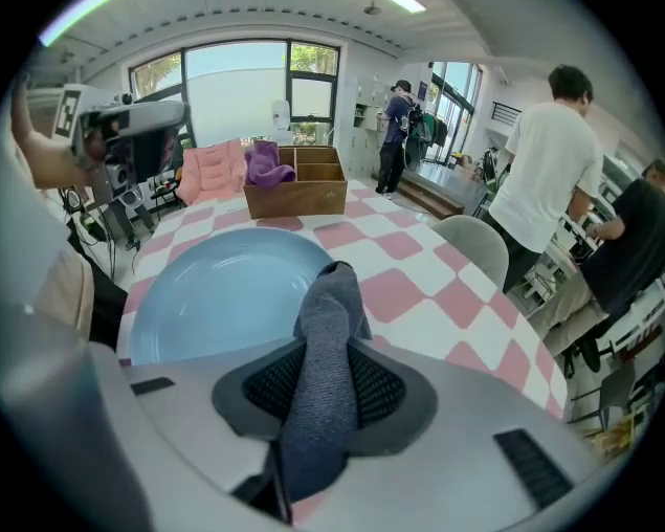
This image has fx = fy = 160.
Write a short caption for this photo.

Robot gripper at a checked table

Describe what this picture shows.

A gripper holds a dark piece of fabric over a pink and white checked table with a blue plate and a divided wooden box, while people stand and sit in the bright room behind.

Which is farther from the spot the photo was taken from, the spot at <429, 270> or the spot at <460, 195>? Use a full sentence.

Checking the spot at <429, 270> against the spot at <460, 195>, the farther from the camera turns out to be the spot at <460, 195>.

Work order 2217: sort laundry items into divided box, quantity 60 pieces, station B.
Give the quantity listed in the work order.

The work order lists a quantity of 60 pieces.

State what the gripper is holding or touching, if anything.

The gripper is holding a dark grey-blue piece of fabric that looks like a sock.

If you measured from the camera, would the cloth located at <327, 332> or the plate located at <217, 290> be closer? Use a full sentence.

Weighing the cloth located at <327, 332> against the plate located at <217, 290> for camera distance, the nearer is the cloth.

